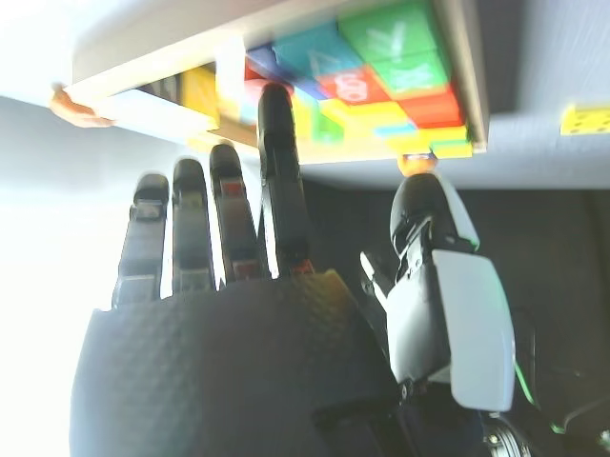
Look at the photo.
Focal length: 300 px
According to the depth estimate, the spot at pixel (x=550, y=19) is 15.8 centimeters from the camera.
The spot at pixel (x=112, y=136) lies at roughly 39.7 centimeters from the camera.
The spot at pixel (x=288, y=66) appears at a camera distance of 14.0 centimeters.
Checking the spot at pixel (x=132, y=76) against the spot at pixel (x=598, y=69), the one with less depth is the spot at pixel (x=132, y=76).
